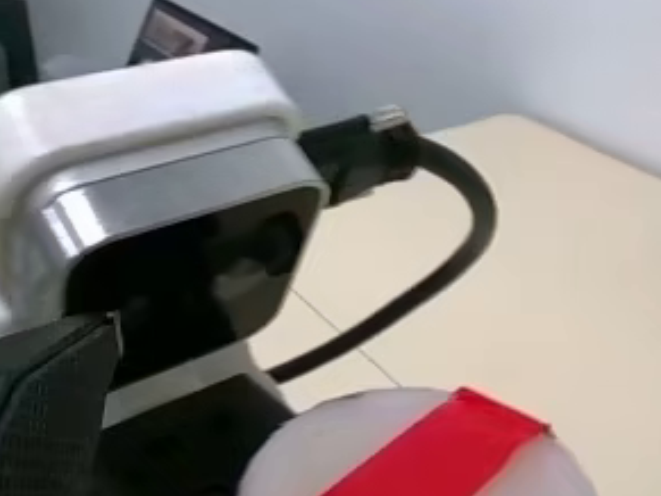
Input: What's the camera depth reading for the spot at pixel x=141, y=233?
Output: 11.6 centimetres
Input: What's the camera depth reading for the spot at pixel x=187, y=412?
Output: 16.3 centimetres
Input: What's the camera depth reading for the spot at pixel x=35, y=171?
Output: 11.6 centimetres
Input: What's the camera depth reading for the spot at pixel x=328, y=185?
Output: 14.2 centimetres
